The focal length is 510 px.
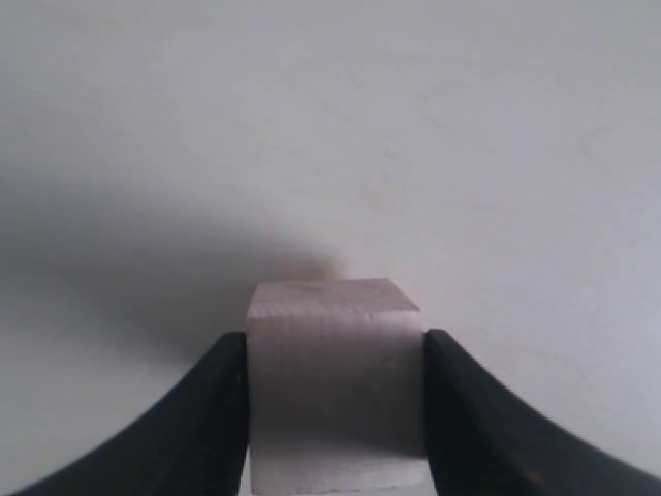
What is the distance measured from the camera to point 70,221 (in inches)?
6.30

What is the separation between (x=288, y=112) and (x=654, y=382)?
0.150 meters

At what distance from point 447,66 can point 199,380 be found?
0.117 m

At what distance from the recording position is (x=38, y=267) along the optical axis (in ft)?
0.532

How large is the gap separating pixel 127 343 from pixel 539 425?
13.2 centimetres

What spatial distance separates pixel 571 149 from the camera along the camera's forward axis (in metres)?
0.161

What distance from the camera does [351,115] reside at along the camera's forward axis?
15.8 cm

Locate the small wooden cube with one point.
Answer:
(333, 382)

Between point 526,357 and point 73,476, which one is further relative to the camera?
point 526,357

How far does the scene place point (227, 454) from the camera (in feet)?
0.297

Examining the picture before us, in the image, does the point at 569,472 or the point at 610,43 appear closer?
the point at 569,472

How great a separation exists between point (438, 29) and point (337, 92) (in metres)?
0.036

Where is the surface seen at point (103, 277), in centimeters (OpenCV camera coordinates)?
(-7.2, 1.6, 16.3)

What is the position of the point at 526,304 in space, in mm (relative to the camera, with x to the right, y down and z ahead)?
(65, 25, 168)

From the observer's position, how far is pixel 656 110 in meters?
0.160

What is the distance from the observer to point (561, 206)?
0.164 m

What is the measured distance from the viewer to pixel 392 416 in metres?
0.081

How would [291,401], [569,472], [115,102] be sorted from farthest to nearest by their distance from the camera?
[115,102]
[291,401]
[569,472]
